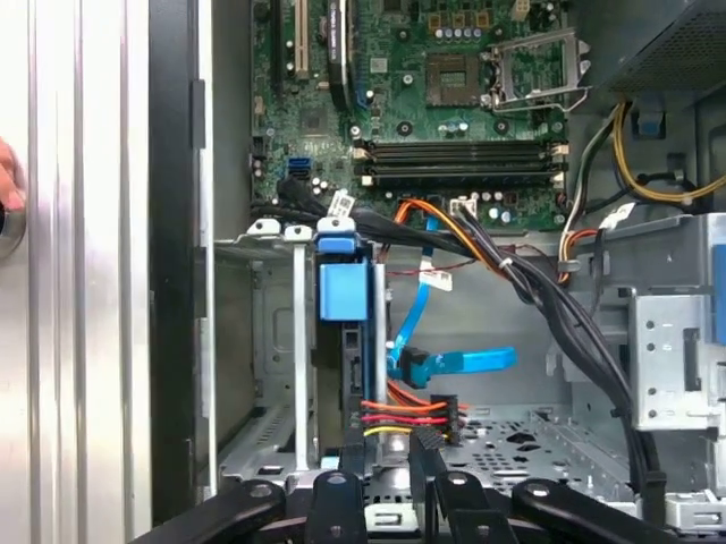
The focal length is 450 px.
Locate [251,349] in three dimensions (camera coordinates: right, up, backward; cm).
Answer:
(-8.5, -5.7, -35.3)

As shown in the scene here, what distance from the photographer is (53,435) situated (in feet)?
1.225

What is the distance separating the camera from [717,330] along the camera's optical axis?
0.197m

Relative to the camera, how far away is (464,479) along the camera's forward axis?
0.115m

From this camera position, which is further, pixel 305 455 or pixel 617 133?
pixel 617 133

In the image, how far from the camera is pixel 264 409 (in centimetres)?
35.9

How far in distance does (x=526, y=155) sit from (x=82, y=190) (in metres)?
0.363

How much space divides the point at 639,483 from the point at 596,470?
0.028 m

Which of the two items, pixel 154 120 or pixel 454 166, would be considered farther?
pixel 454 166

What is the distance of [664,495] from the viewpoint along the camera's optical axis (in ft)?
0.634

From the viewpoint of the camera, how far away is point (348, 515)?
8.9 cm

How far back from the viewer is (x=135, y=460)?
37.3 centimetres

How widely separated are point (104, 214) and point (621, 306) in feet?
1.396

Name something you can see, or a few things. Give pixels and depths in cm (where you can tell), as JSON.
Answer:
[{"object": "black plug", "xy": [450, 415], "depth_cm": 21.5}, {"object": "loose blue flat wire", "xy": [454, 364]}, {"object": "disk", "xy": [342, 294], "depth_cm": 20.9}]

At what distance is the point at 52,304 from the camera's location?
37.6cm

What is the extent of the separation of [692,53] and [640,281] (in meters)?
0.141

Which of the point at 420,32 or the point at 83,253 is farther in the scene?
the point at 83,253

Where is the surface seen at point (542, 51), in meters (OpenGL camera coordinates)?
(0.142, 0.176, -0.347)
